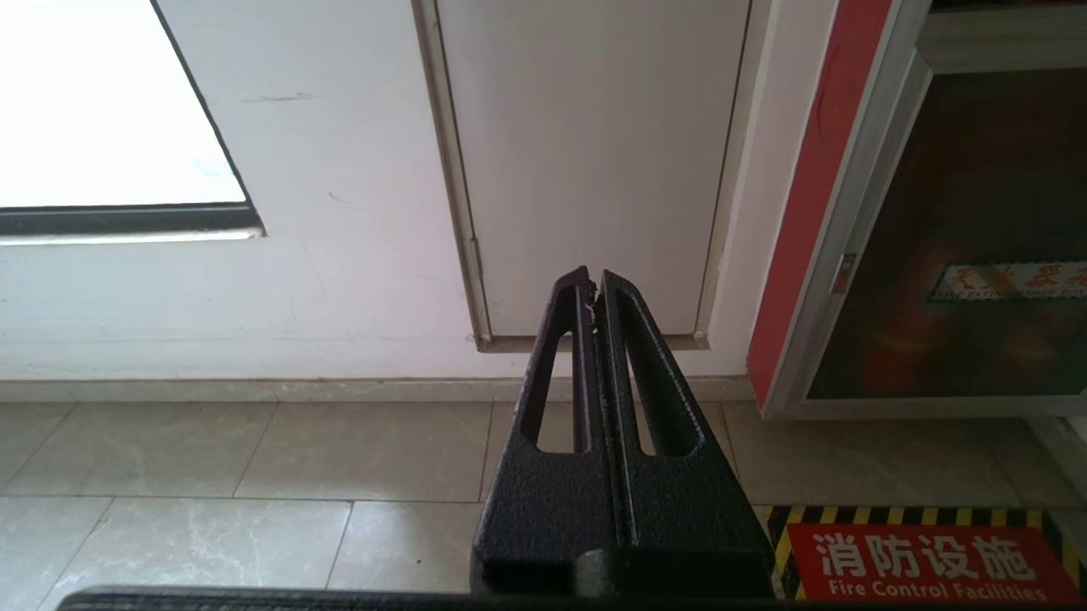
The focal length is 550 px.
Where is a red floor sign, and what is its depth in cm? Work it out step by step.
Pixel: (926, 564)
Opposite edges: (789, 561), (1061, 563)
Span in pixels = sqrt((1061 - 789)**2 + (563 - 561)**2) = 272 px
Actual span ~ 52.7 cm
Distance from the camera = focal length * actual span / span in pixels = 550 * 52.7 / 272 = 106.6 cm
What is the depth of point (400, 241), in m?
1.169
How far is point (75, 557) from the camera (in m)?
1.253
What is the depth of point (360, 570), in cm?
118.2
